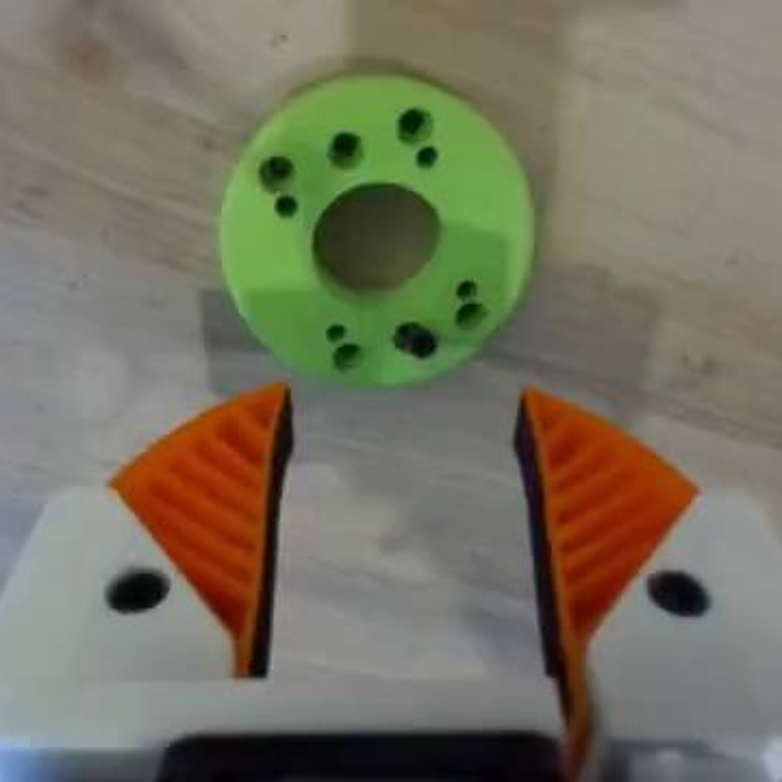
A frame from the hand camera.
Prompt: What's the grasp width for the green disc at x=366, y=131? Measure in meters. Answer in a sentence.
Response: The true width of the green disc at x=366, y=131 is 0.088m.

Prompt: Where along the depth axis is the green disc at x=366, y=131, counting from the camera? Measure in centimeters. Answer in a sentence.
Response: From where the picture was taken, the green disc at x=366, y=131 is about 21.1cm away.

